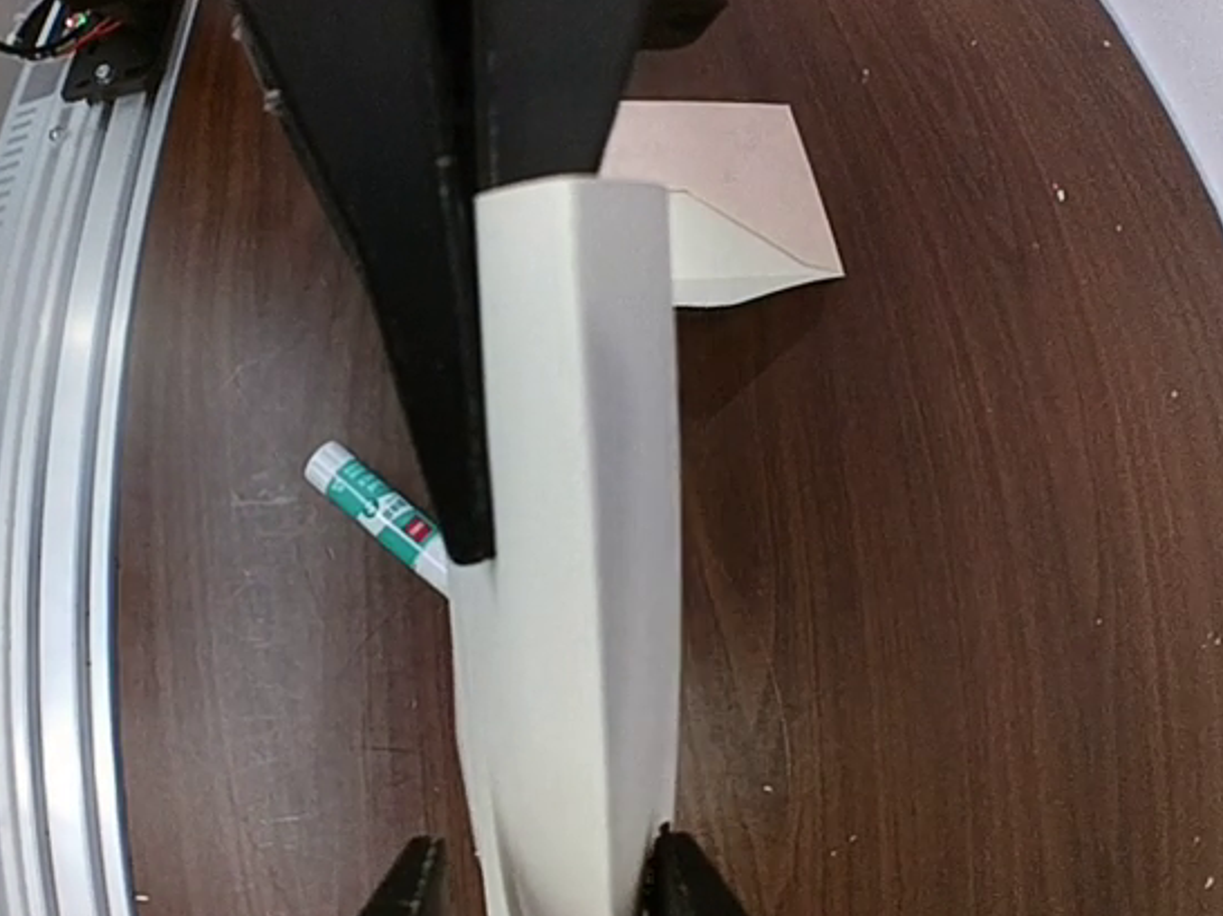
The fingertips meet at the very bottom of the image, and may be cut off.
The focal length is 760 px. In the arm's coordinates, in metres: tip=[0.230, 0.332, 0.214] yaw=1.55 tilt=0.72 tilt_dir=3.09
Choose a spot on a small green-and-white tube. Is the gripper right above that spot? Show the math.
Small green-and-white tube: at (379, 509)
Spot straight below the gripper: (549, 872)
Offset right in the picture ~ -0.060 m
Offset up in the picture ~ 0.098 m
Picture right, in the arm's axes = (cos(yaw), sin(yaw)) = (cos(1.55), sin(1.55)) = (0.021, 1.000)
Picture up, in the arm's axes = (-sin(yaw), cos(yaw)) = (-1.000, 0.021)
Move = offset right * picture right + offset up * picture up = -0.060 * (0.021, 1.000) + 0.098 * (-1.000, 0.021) = (-0.099, -0.058) m
New position = tip + move = (0.230, 0.332) + (-0.099, -0.058) = (0.131, 0.274) m
Distance to move = sqrt((-0.099)**2 + (-0.058)**2) = 0.115 m
Lined up (within 0.02 m)? 0.115 >= 0.02, so no
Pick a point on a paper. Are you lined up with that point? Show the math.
Paper: at (753, 236)
Spot straight below the gripper: (549, 872)
Offset right in the picture ~ 0.109 m
Offset up in the picture ~ 0.234 m
Picture right, in the arm's axes = (cos(yaw), sin(yaw)) = (cos(1.55), sin(1.55)) = (0.021, 1.000)
Picture up, in the arm's axes = (-sin(yaw), cos(yaw)) = (-1.000, 0.021)
Move = offset right * picture right + offset up * picture up = 0.109 * (0.021, 1.000) + 0.234 * (-1.000, 0.021) = (-0.232, 0.114) m
New position = tip + move = (0.230, 0.332) + (-0.232, 0.114) = (-0.002, 0.446) m
Distance to move = sqrt((-0.232)**2 + 0.114**2) = 0.258 m
Lined up (within 0.02 m)? 0.258 >= 0.02, so no
